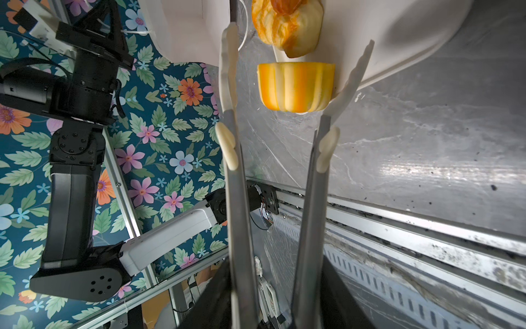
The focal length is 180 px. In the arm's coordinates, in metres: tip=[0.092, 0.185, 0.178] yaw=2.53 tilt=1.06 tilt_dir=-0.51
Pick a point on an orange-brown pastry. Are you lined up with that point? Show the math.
Orange-brown pastry: at (289, 31)
Where the gripper would land if lowered straight down: (436, 167)
Offset right in the image ≈ -0.168 m
Offset up in the image ≈ 0.097 m
Image right, in the arm's axes = (cos(yaw), sin(yaw)) = (cos(2.53), sin(2.53)) = (-0.819, 0.574)
Image up, in the arm's axes = (-sin(yaw), cos(yaw)) = (-0.574, -0.819)
Move = offset right × image right + offset up × image up = -0.168 × (-0.819, 0.574) + 0.097 × (-0.574, -0.819) = (0.082, -0.176) m
New position = tip + move = (0.092, 0.185) + (0.082, -0.176) = (0.174, 0.009) m
Distance to move = √(0.082² + (-0.176)²) = 0.194 m
Lined up (within 0.02 m)? 0.194 ≥ 0.02, so no
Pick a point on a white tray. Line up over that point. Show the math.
White tray: at (409, 28)
Where the gripper would land if lowered straight down: (436, 167)
Offset right in the image ≈ -0.057 m
Offset up in the image ≈ 0.099 m
Image right, in the arm's axes = (cos(yaw), sin(yaw)) = (cos(2.53), sin(2.53)) = (-0.819, 0.574)
Image up, in the arm's axes = (-sin(yaw), cos(yaw)) = (-0.574, -0.819)
Move = offset right × image right + offset up × image up = -0.057 × (-0.819, 0.574) + 0.099 × (-0.574, -0.819) = (-0.010, -0.114) m
New position = tip + move = (0.092, 0.185) + (-0.010, -0.114) = (0.082, 0.071) m
Distance to move = √((-0.010)² + (-0.114)²) = 0.114 m
Lined up before the move (within 0.02 m)? 0.114 ≥ 0.02, so no
